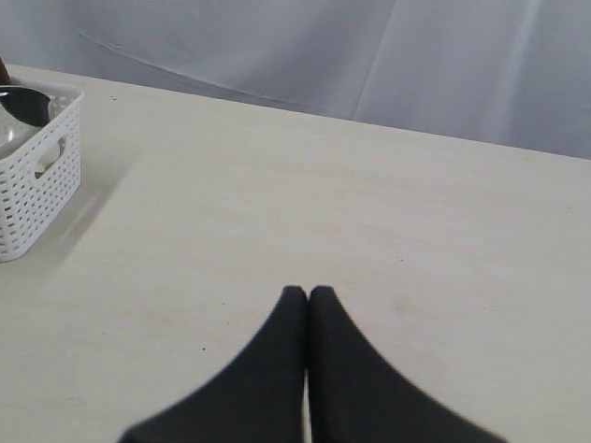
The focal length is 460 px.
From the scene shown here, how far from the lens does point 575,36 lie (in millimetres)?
774

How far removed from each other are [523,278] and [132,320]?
35.5 centimetres

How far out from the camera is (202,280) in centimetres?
37.9

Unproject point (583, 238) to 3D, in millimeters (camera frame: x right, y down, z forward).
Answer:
(321, 19, 519)

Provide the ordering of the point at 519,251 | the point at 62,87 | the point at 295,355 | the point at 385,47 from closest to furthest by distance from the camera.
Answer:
the point at 295,355 < the point at 62,87 < the point at 519,251 < the point at 385,47

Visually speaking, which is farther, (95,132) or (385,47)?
(385,47)

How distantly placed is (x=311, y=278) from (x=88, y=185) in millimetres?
242

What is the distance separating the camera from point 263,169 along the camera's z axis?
0.531m

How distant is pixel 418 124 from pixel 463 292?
52.4cm

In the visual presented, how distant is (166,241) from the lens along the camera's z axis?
0.408 metres

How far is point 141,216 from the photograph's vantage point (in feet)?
1.412

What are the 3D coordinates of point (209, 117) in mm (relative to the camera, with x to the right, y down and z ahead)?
(-115, -140, 615)

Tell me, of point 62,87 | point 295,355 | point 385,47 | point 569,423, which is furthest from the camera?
point 385,47

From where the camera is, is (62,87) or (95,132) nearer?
(62,87)

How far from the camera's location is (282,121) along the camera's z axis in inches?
25.13

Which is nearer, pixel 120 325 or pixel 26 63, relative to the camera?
pixel 120 325

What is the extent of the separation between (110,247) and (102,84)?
0.351m

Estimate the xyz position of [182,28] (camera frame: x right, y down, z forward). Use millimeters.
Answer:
(-200, -343, 810)

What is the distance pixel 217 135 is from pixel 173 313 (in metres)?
0.291

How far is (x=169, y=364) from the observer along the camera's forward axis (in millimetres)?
315

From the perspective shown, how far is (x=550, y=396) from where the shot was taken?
0.346 meters

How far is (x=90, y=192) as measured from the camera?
0.450 meters

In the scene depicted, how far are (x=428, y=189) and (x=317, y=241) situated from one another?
0.189 metres
